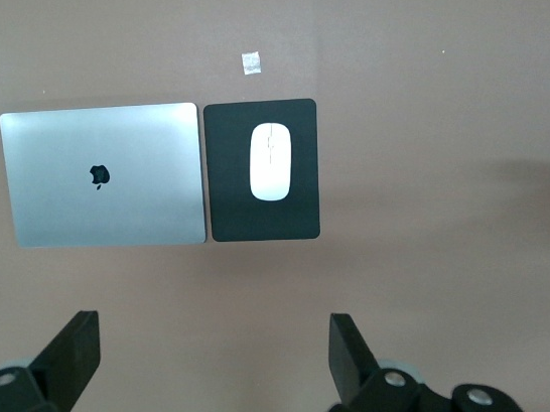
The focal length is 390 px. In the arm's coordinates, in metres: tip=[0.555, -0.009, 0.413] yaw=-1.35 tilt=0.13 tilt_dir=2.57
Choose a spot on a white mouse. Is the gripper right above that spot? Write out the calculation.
White mouse: at (269, 160)
Where the gripper would land: (258, 167)
Offset right in the image ≈ 0.017 m
Offset up in the image ≈ 0.010 m
Image right, in the arm's axes = (cos(yaw), sin(yaw)) = (cos(-1.35), sin(-1.35)) = (0.219, -0.976)
Image up, in the arm's axes = (-sin(yaw), cos(yaw)) = (0.976, 0.219)
Move = offset right × image right + offset up × image up = 0.017 × (0.219, -0.976) + 0.010 × (0.976, 0.219) = (0.013, -0.014) m
Target = tip + move = (0.555, -0.009) + (0.013, -0.014) = (0.568, -0.023) m
Length of the move = √(0.013² + (-0.014)²) = 0.019 m
Lined up (within 0.02 m)? 0.019 < 0.02, so yes
